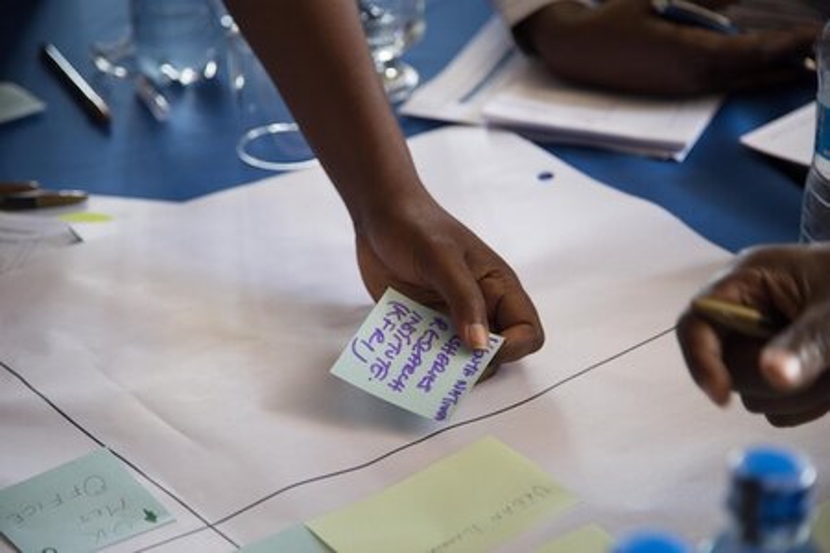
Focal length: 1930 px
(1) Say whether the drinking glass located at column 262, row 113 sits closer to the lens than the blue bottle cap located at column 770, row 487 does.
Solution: No.
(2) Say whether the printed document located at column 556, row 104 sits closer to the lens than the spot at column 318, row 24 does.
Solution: No.
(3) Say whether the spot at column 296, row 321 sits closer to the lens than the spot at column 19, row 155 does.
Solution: Yes.
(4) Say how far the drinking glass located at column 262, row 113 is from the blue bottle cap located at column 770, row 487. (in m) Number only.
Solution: 0.88
